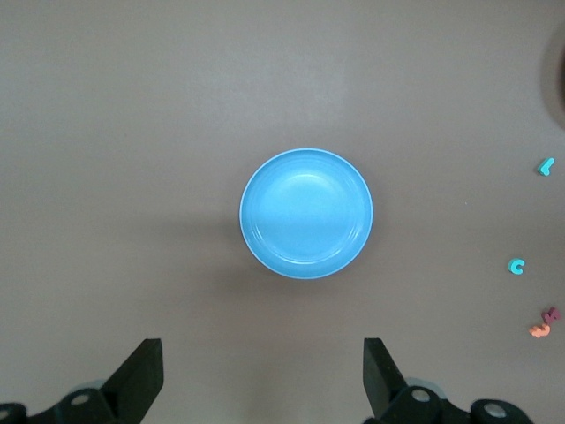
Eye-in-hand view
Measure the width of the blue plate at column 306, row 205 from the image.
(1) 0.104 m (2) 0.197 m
(2)
